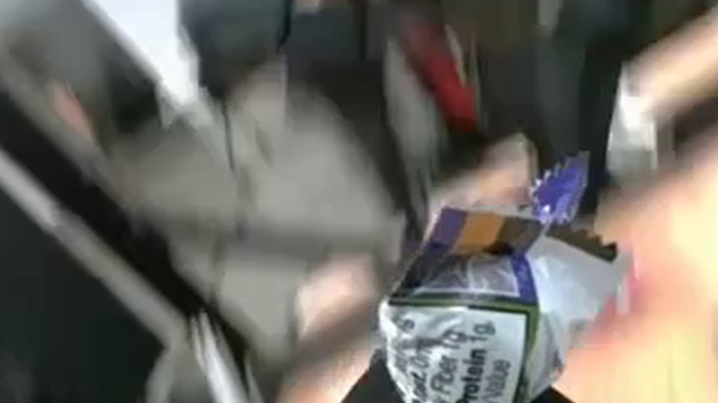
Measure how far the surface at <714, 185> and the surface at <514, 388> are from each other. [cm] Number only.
54.7
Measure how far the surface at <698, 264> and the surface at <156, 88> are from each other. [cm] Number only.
500.3
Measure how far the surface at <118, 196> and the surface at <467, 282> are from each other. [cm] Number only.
60.3
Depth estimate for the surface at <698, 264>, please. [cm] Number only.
50.3
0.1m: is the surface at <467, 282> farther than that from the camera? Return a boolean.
false
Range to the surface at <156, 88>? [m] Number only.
5.154
